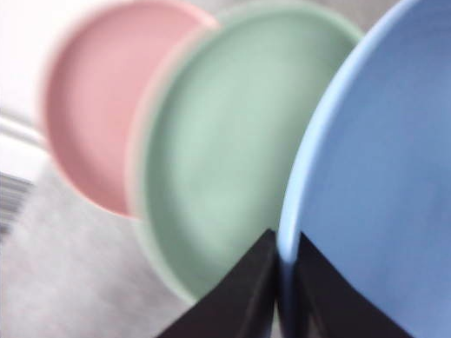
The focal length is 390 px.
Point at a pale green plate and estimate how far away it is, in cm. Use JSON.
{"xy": [227, 123], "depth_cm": 22.9}
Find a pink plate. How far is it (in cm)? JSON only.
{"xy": [99, 76], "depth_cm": 34.1}
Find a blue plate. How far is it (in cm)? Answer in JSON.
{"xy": [420, 188], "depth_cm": 16.8}
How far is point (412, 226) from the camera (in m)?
0.169
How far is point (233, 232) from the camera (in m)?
0.239
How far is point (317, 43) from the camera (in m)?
0.242
